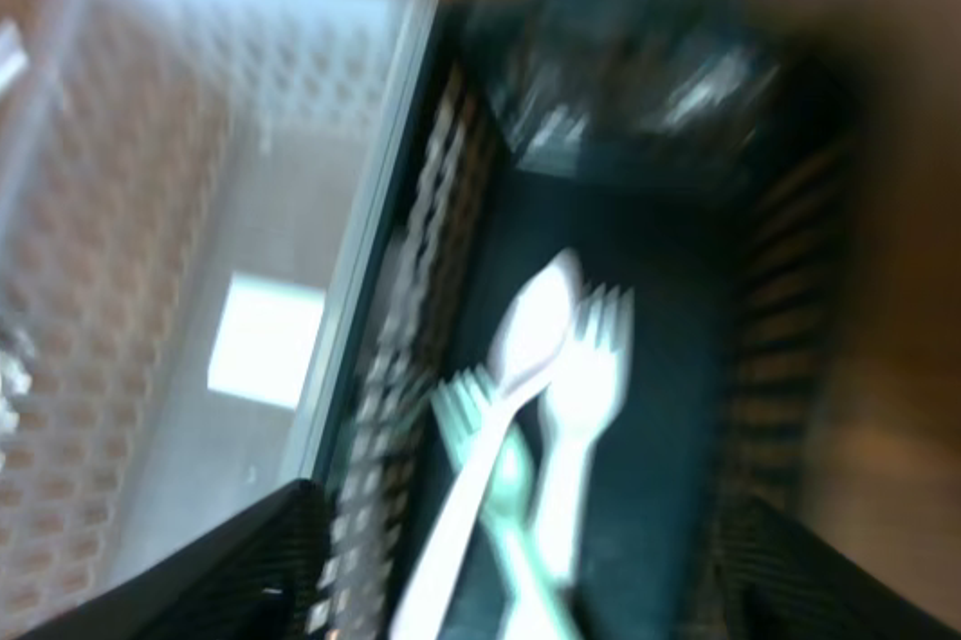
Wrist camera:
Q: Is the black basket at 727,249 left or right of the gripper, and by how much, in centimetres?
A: 8.3 centimetres right to line up with the black basket at 727,249.
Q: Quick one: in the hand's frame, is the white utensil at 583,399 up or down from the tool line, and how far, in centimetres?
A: The up/down offset of the white utensil at 583,399 from the tool axis, in gripper coordinates, is 5.1 centimetres down.
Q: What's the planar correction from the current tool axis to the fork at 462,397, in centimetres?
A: The alignment correction needed for the fork at 462,397 in the tool frame is 2.3 centimetres left and 5.4 centimetres down.
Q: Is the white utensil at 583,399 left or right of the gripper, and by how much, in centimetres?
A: 2.4 centimetres right to line up with the white utensil at 583,399.
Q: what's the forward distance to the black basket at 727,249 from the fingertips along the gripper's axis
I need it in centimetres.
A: That'd be 15.4 centimetres.
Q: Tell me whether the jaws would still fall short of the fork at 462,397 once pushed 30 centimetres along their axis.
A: no
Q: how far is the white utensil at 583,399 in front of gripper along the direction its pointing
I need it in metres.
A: Roughly 0.120 metres ahead of the tips.
